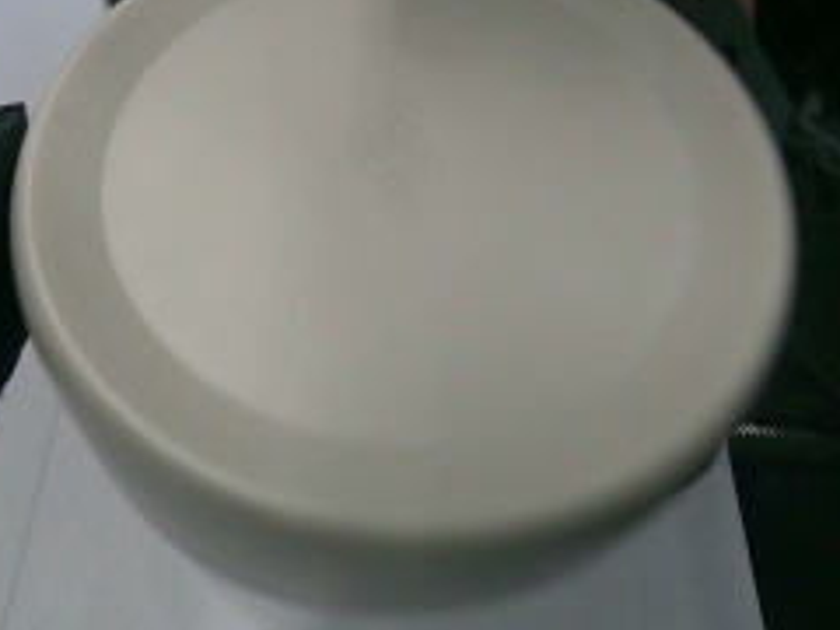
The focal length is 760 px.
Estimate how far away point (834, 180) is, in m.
0.079
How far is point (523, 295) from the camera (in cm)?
7.8
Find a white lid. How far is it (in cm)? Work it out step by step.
Position in the image: (400, 211)
Edges: (23, 171), (789, 281)
Apparent span = √((789 − 23)² + (281 − 171)²) = 774 px
True span ≈ 7.9 cm
Distance = focal length × true span ÷ apparent span = 760 × 7.9 ÷ 774 = 7.8 cm
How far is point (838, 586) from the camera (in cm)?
20.5
